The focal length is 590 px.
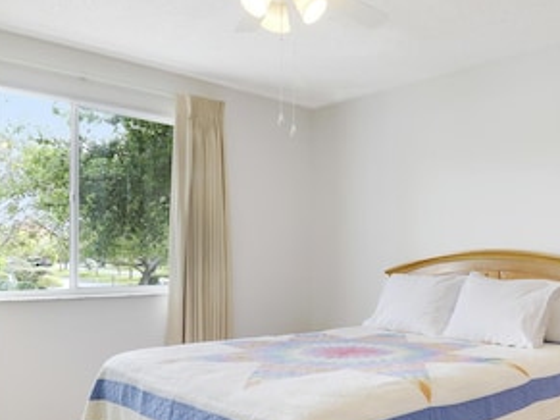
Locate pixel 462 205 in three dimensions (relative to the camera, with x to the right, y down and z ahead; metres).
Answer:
(1.28, -0.03, 3.94)

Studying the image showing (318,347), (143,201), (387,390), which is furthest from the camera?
(143,201)

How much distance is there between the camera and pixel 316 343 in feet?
10.1

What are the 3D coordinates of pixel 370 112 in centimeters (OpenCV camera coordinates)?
(75, -77, 477)

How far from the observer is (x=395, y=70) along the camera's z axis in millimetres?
4175

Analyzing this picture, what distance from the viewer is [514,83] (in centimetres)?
368

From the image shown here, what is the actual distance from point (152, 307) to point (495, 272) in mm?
2389

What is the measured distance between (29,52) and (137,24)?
767 millimetres

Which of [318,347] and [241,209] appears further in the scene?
[241,209]

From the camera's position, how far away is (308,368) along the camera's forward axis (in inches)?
93.8

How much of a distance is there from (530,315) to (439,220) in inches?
53.9

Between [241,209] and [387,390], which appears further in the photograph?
[241,209]

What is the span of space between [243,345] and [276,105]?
101 inches

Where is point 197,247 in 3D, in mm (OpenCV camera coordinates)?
(-562, 286, 4362)

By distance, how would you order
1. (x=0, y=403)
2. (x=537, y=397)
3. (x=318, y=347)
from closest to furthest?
(x=537, y=397)
(x=318, y=347)
(x=0, y=403)

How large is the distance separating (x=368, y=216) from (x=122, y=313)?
1.96 m

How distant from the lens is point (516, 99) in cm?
366

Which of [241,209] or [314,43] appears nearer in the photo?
[314,43]

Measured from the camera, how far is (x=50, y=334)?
388 cm

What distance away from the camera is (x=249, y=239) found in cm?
480

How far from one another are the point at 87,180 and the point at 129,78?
29.6 inches

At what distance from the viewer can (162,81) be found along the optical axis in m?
4.45

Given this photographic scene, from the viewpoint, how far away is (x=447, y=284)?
3507mm
